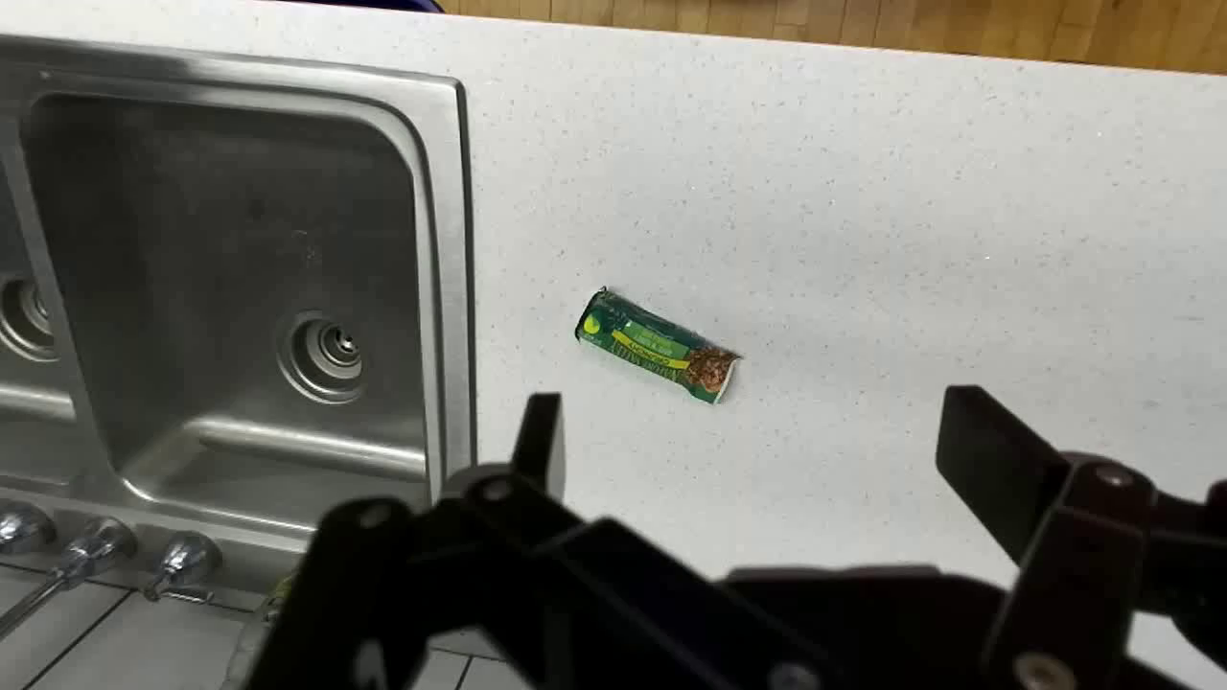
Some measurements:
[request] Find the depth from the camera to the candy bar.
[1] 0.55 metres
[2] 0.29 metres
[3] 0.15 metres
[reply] 1
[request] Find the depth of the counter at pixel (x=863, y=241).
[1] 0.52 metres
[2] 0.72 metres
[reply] 1
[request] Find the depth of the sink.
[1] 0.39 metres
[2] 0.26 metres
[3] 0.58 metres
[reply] 3
